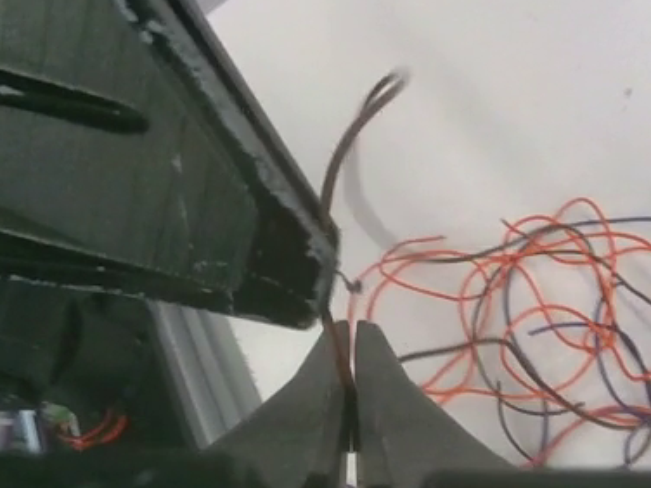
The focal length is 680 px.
> How much distance separates the camera from the spot at pixel column 322, row 217?
10.2cm
> What's the camera depth reading for the spot at pixel column 378, row 44?
47.4cm
> How far apart are the spot at pixel column 148, row 42 and the spot at pixel column 163, row 419 in real space, point to point?
35.6cm
> Estimate depth: the spot at pixel column 51, row 118.
9.0cm
> For the log: distance between the spot at pixel column 51, row 118 and the spot at pixel column 518, row 315?
29.7cm
> For the spot at pixel column 518, row 315 and the spot at pixel column 163, row 419, whose distance to the camera is larger?
The spot at pixel column 163, row 419
> Could you estimate how far the spot at pixel column 148, row 42 is from the camera?
8.7cm
> Let me know whether the spot at pixel column 203, row 127 is farther from the camera than 5.9cm. Yes or no?
Yes
